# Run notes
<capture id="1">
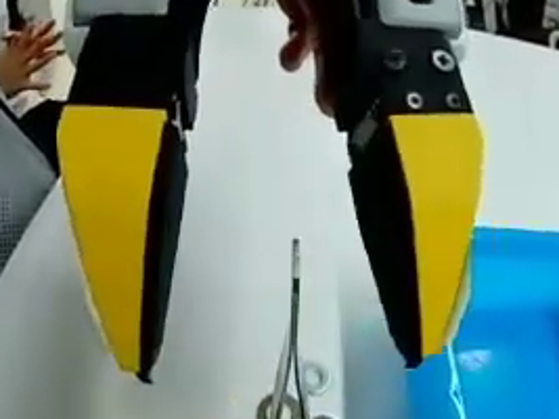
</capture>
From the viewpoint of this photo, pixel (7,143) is 0.261 m away.
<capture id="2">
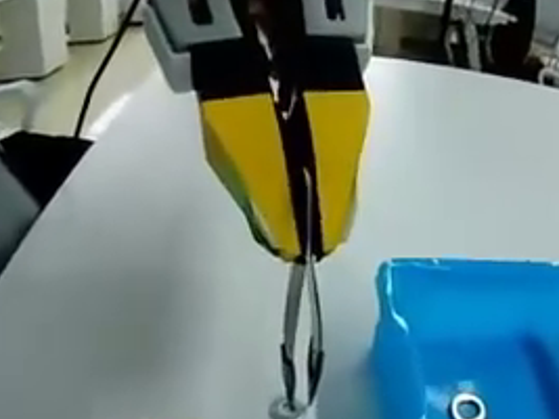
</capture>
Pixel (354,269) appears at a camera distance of 0.267 m.
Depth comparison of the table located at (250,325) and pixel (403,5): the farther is pixel (403,5).
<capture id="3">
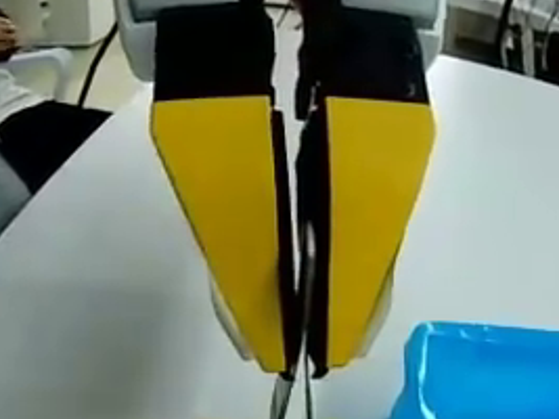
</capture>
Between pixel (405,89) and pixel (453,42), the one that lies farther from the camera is pixel (453,42).
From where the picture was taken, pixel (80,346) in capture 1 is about 0.192 m away.
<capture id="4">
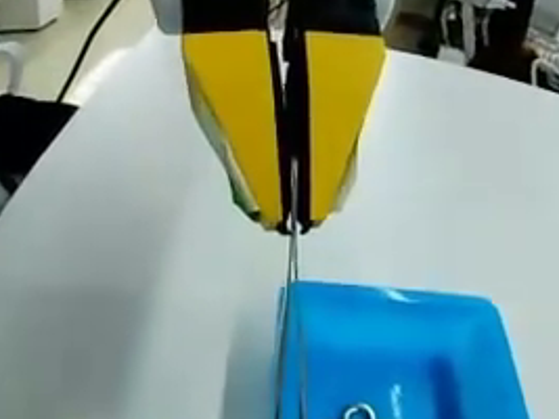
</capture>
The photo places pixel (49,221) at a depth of 0.304 m.
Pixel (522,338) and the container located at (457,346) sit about 0.077 m from each other.
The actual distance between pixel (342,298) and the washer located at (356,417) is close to 0.067 m.
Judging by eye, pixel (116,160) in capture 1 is 0.075 m from the camera.
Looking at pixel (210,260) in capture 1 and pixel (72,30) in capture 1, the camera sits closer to pixel (72,30) in capture 1.
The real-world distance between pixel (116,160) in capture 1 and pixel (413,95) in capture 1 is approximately 0.058 m.
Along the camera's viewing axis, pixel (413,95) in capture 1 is 0.084 m out.
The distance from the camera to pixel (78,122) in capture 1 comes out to 0.076 m.
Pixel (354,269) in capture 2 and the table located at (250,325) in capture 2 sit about 0.078 m from each other.
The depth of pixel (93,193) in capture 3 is 0.271 m.
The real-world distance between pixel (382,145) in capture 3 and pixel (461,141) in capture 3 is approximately 0.347 m.
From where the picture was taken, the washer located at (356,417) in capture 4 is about 0.216 m away.
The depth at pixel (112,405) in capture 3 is 0.158 m.
